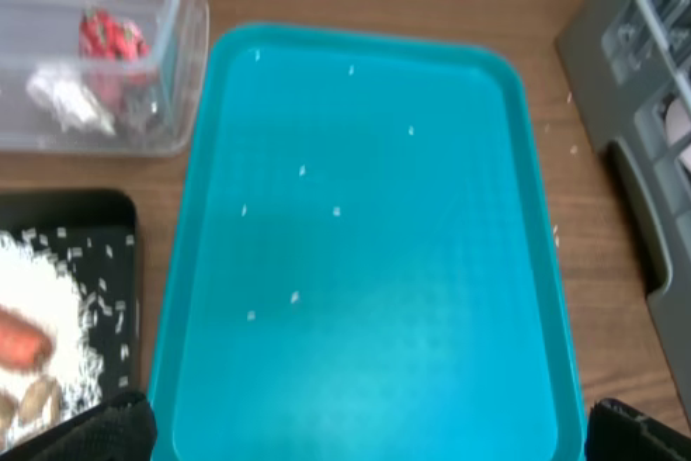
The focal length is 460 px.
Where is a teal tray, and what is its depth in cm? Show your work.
Position in the image: (365, 370)
Edges: (172, 264), (556, 264)
Span in pixels = 556 - 172 = 384 px
Actual span ~ 30.1 cm
Depth = focal length * actual span / span in pixels = 460 * 30.1 / 384 = 36.1 cm
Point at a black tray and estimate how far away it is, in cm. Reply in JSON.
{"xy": [94, 212], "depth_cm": 33.5}
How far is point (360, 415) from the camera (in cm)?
31.9
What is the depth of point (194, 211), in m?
0.353
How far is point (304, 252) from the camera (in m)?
0.361
